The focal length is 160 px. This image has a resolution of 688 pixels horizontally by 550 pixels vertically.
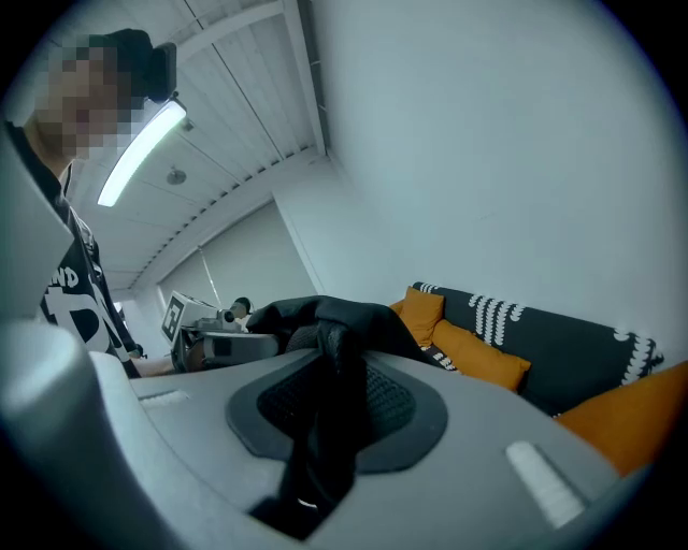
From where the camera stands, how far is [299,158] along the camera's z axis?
2051mm

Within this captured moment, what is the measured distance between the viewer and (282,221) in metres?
2.317

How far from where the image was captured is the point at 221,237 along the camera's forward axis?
2370mm

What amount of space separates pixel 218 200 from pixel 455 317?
323.0 centimetres

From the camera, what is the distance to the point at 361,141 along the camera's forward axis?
112.7cm

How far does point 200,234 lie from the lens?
218.5 cm

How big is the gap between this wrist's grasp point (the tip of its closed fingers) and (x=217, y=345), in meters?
0.111

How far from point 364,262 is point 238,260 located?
1.996 meters

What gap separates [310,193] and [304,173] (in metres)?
0.336

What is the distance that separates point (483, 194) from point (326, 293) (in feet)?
6.412

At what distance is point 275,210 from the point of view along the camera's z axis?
231.5cm

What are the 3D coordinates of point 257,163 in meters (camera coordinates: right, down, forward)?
(-1.166, -1.517, 1.870)

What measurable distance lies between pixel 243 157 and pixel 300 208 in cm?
102.6

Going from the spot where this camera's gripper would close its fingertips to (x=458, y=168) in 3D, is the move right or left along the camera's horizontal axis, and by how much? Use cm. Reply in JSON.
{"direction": "right", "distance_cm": 46.8}

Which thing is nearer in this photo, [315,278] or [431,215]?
[431,215]

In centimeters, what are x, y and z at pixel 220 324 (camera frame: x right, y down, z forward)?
(-17.2, 7.4, 19.6)

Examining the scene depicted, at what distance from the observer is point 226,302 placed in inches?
95.59

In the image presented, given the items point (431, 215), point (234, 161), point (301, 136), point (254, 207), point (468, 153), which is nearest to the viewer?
point (468, 153)

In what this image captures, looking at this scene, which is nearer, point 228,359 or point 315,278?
point 228,359

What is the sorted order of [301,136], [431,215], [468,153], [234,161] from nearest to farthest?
[468,153] < [431,215] < [234,161] < [301,136]

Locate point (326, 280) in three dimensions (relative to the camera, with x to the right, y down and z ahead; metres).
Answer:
(-0.205, 0.106, 2.164)

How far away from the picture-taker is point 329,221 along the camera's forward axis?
6.924 ft

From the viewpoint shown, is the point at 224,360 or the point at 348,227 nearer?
the point at 224,360

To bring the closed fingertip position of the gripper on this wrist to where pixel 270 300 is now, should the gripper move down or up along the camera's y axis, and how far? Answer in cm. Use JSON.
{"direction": "down", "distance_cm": 37.3}

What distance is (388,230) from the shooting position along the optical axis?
151.7 cm

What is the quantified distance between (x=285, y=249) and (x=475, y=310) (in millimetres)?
2308

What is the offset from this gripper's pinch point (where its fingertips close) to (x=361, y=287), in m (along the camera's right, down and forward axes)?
(0.275, 0.139, 2.045)
